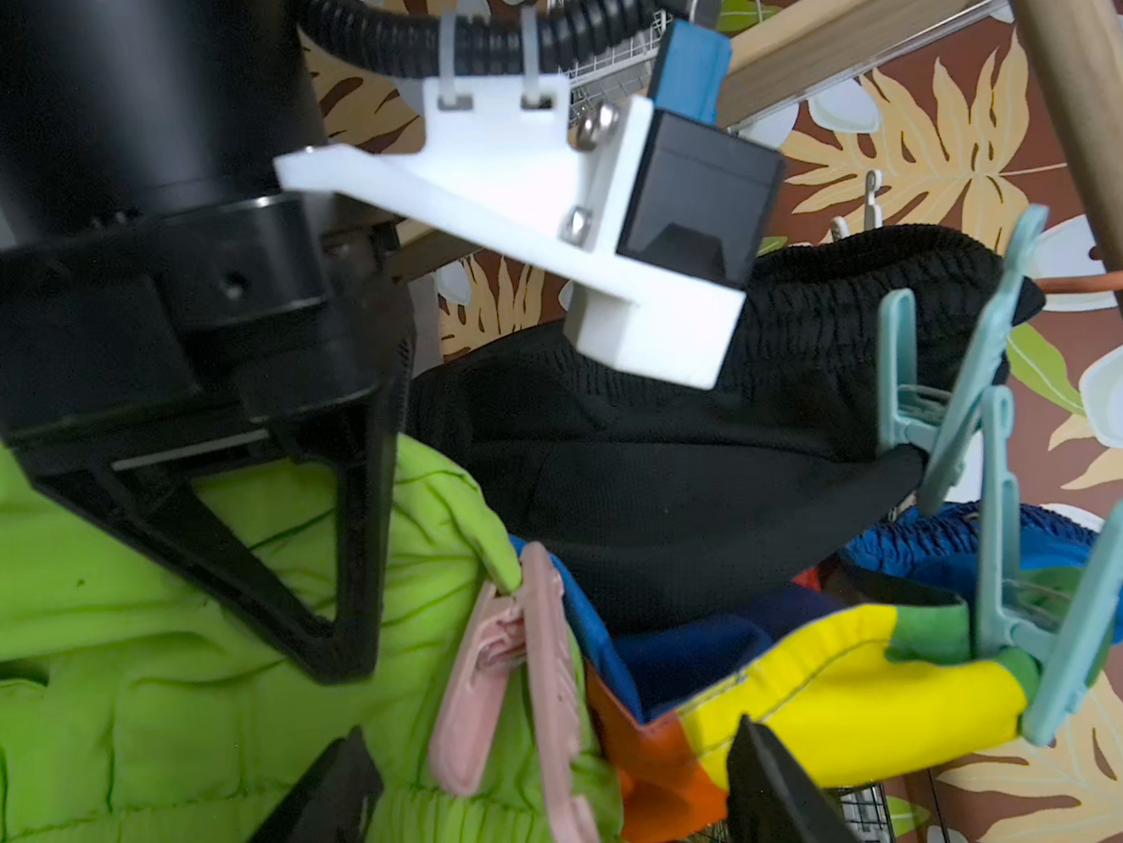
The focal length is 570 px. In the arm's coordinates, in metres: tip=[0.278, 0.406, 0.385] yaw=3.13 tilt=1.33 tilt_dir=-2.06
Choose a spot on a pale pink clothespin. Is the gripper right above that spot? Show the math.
Pale pink clothespin: at (557, 691)
Where the gripper would land: (454, 776)
Gap right in the image ≈ 0.003 m
Gap up in the image ≈ 0.013 m
Image right, in the arm's axes = (cos(yaw), sin(yaw)) = (cos(3.13), sin(3.13)) = (-1.000, 0.012)
Image up, in the arm's axes = (-sin(yaw), cos(yaw)) = (-0.012, -1.000)
Move = gap right · image right + gap up · image up = 0.003 · (-1.000, 0.012) + 0.013 · (-0.012, -1.000) = (-0.003, -0.013) m
Target = tip + move = (0.278, 0.406) + (-0.003, -0.013) = (0.275, 0.393) m
Length of the move = √((-0.003)² + (-0.013)²) = 0.013 m
Lined up (within 0.02 m)? 0.013 < 0.02, so yes
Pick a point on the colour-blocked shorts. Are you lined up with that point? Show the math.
Colour-blocked shorts: at (854, 682)
Where the gripper would land: (454, 776)
Gap right in the image ≈ 0.058 m
Gap up in the image ≈ 0.020 m
Image right, in the arm's axes = (cos(yaw), sin(yaw)) = (cos(3.13), sin(3.13)) = (-1.000, 0.012)
Image up, in the arm's axes = (-sin(yaw), cos(yaw)) = (-0.012, -1.000)
Move = gap right · image right + gap up · image up = 0.058 · (-1.000, 0.012) + 0.020 · (-0.012, -1.000) = (-0.058, -0.019) m
Target = tip + move = (0.278, 0.406) + (-0.058, -0.019) = (0.220, 0.387) m
Length of the move = √((-0.058)² + (-0.019)²) = 0.061 m
Lined up (within 0.02 m)? 0.061 ≥ 0.02, so no
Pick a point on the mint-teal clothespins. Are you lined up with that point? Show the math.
Mint-teal clothespins: at (981, 356)
Where the gripper would land: (454, 776)
Gap right in the image ≈ 0.054 m
Gap up in the image ≈ 0.088 m
Image right, in the arm's axes = (cos(yaw), sin(yaw)) = (cos(3.13), sin(3.13)) = (-1.000, 0.012)
Image up, in the arm's axes = (-sin(yaw), cos(yaw)) = (-0.012, -1.000)
Move = gap right · image right + gap up · image up = 0.054 · (-1.000, 0.012) + 0.088 · (-0.012, -1.000) = (-0.055, -0.087) m
Target = tip + move = (0.278, 0.406) + (-0.055, -0.087) = (0.223, 0.319) m
Length of the move = √((-0.055)² + (-0.087)²) = 0.103 m
Lined up (within 0.02 m)? 0.103 ≥ 0.02, so no
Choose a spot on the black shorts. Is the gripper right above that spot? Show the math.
Black shorts: at (650, 462)
Where the gripper would land: (454, 776)
Gap right in the image ≈ 0.081 m
Gap up in the image ≈ 0.099 m
Image right, in the arm's axes = (cos(yaw), sin(yaw)) = (cos(3.13), sin(3.13)) = (-1.000, 0.012)
Image up, in the arm's axes = (-sin(yaw), cos(yaw)) = (-0.012, -1.000)
Move = gap right · image right + gap up · image up = 0.081 · (-1.000, 0.012) + 0.099 · (-0.012, -1.000) = (-0.082, -0.098) m
Target = tip + move = (0.278, 0.406) + (-0.082, -0.098) = (0.196, 0.308) m
Length of the move = √((-0.082)² + (-0.098)²) = 0.128 m
Lined up (within 0.02 m)? 0.128 ≥ 0.02, so no
